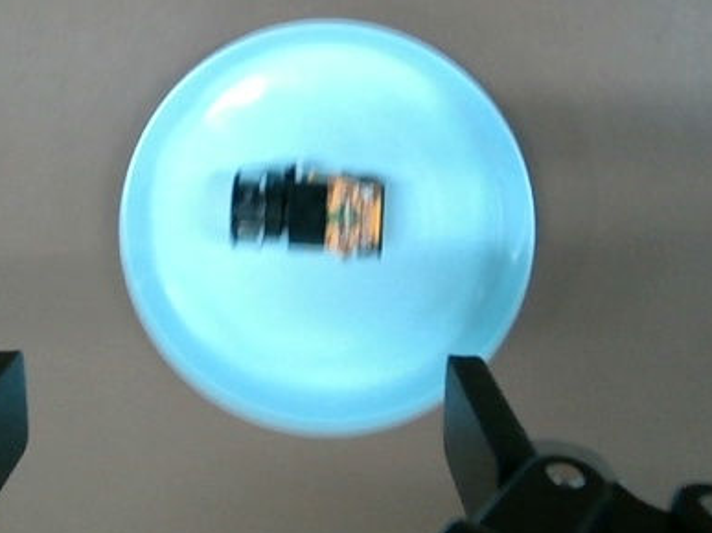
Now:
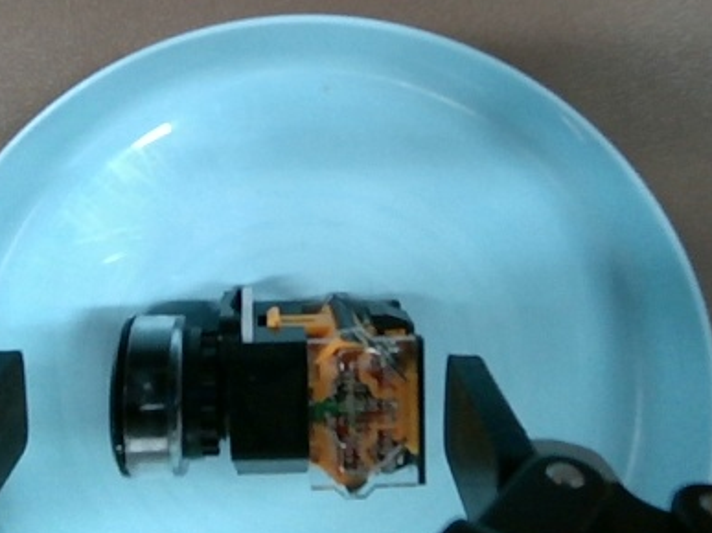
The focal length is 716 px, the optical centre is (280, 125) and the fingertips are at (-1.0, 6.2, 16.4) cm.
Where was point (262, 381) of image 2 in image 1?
[304, 202]
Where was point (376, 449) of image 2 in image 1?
[358, 239]
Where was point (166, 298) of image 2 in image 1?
[257, 161]
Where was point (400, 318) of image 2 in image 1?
[375, 178]
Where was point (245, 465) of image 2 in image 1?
[294, 245]
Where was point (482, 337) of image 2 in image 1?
[420, 199]
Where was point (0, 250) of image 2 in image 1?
[166, 142]
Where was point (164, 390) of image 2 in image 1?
[257, 204]
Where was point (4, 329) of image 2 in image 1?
[171, 183]
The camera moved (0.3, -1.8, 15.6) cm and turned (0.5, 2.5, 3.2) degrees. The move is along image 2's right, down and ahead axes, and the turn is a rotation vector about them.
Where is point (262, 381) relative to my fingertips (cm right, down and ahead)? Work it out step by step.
Match in image 1: (304, 202)
Lens distortion: small
Without the rotation = (304, 202) rotated by (-0.5, -2.5, -3.2) degrees = (277, 208)
Shift in y = 208 - 381 = -173 px
Pixels from centre = 208 - 125 = 83 px
Depth = (focal length · move down - pixels from centre · move ahead) / shift = (716 · (-1.8) - 83 · 15.6) / (-173) = (-1288.8 - 1294.8) / (-173) = -2583.6 / (-173) = 14.9 cm
Right of the camera = (x - centre x) · depth / focal length = (262 - 280) · 14.9 / 716 = -0.4 cm
Down from the camera = (y - centre y) · depth / focal length = (381 - 125) · 14.9 / 716 = 5.3 cm
Offset = (right, down, depth) - fingertips = (-0.4, 5.3, 14.9) - (-1.0, 6.2, 16.4) = (0.6, -0.9, -1.5) cm
Would closing now pinch that exact spot? yes
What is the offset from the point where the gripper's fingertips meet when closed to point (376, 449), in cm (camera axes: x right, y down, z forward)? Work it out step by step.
Match in image 1: (358, 239)
Lens distortion: small
Without the rotation = (358, 239) rotated by (-0.5, -2.5, -3.2) degrees = (333, 241)
Shift in y = 241 - 449 = -208 px
Pixels from centre = 241 - 125 = 116 px
Depth = (focal length · move down - pixels from centre · move ahead) / shift = (716 · (-1.8) - 116 · 15.6) / (-208) = (-1288.8 - 1809.6) / (-208) = -3098.4 / (-208) = 14.9 cm
Right of the camera = (x - centre x) · depth / focal length = (376 - 280) · 14.9 / 716 = 2.0 cm
Down from the camera = (y - centre y) · depth / focal length = (449 - 125) · 14.9 / 716 = 6.7 cm
Offset = (right, down, depth) - fingertips = (2.0, 6.7, 14.9) - (-1.0, 6.2, 16.4) = (3.0, 0.5, -1.5) cm
Would closing now pinch that exact spot? maybe
